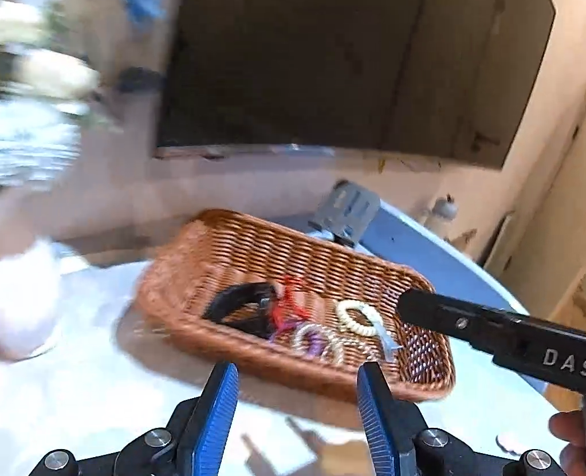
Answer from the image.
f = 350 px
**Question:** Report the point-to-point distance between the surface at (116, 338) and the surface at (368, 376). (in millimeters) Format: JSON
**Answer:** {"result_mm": 276}

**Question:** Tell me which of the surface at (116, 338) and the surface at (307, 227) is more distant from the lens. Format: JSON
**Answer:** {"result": "surface at (307, 227)"}

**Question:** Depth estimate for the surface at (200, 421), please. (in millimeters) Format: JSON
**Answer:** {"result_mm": 79}

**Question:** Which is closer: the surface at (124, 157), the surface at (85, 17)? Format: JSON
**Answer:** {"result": "surface at (85, 17)"}

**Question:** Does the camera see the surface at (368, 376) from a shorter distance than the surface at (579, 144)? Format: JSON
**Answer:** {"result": true}

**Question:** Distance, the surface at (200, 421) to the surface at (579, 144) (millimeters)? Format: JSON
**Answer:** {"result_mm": 2385}

